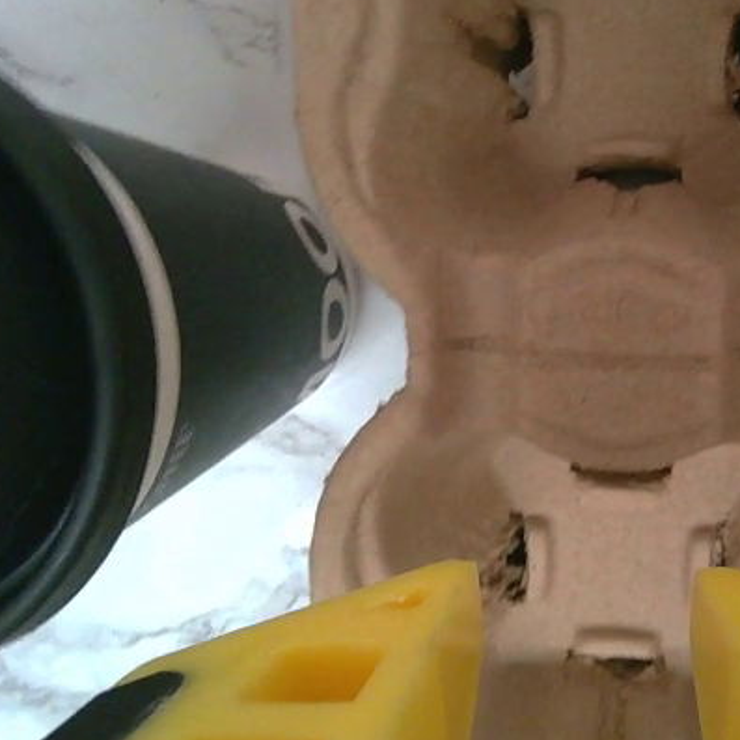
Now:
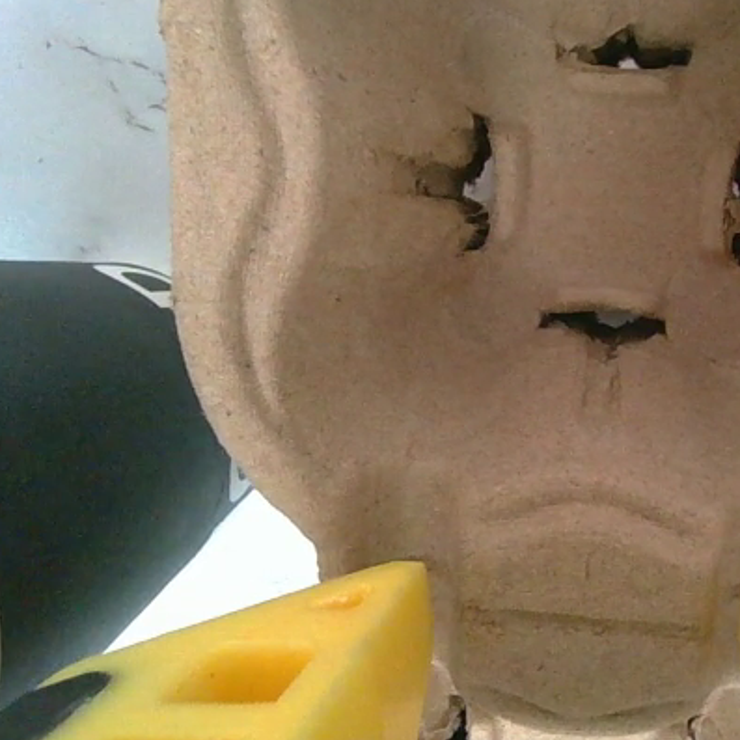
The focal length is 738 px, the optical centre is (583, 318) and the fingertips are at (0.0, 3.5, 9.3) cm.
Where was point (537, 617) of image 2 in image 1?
[579, 355]
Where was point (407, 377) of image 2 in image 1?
[469, 208]
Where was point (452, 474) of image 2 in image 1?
[508, 256]
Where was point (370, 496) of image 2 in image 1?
[444, 278]
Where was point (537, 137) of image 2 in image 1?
[568, 21]
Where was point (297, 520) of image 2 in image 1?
[388, 284]
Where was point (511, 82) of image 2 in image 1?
out of view
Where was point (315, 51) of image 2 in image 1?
out of view
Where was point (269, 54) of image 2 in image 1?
out of view
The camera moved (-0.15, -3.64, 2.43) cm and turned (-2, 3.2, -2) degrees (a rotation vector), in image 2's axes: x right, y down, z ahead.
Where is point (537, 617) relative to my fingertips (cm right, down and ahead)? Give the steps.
In image 1: (579, 355)
Lens distortion: small
Corrected for the turn = (579, 355) rotated by (2, -3.2, 2) degrees = (537, 328)
Parallax in y = 328 - 617 = -289 px
Pixels from centre = 328 - 318 = 10 px
Depth = (focal length × move down - pixels from centre × move ahead) / parallax = (738 × (-3.64) - 10 × 2.43) / (-289) = (-2686.32 - 24.3) / (-289) = -2710.62 / (-289) = 9.4 cm
Right of the camera = (x - centre x) × depth / focal length = (537 - 583) × 9.4 / 738 = -0.6 cm
Down from the camera = (y - centre y) × depth / focal length = (617 - 318) × 9.4 / 738 = 3.8 cm
Offset = (right, down, depth) - fingertips = (-0.6, 3.8, 9.4) - (0.0, 3.5, 9.3) = (-0.6, 0.3, 0.1) cm
Between the fingers? yes
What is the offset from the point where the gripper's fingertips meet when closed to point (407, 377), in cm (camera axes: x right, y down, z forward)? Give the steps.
In image 1: (469, 208)
Lens distortion: small
Corrected for the turn = (469, 208) rotated by (2, -3.2, 2) degrees = (430, 176)
Parallax in y = 176 - 377 = -201 px
Pixels from centre = 176 - 318 = -142 px
Depth = (focal length × move down - pixels from centre × move ahead) / parallax = (738 × (-3.64) - (-142) × 2.43) / (-201) = (-2686.32 - (-345.06)) / (-201) = -2341.26 / (-201) = 11.6 cm
Right of the camera = (x - centre x) × depth / focal length = (407 - 583) × 11.6 / 738 = -2.8 cm
Down from the camera = (y - centre y) × depth / focal length = (377 - 318) × 11.6 / 738 = 0.9 cm
Offset = (right, down, depth) - fingertips = (-2.8, 0.9, 11.6) - (0.0, 3.5, 9.3) = (-2.8, -2.6, 2.3) cm
Between the fingers? no
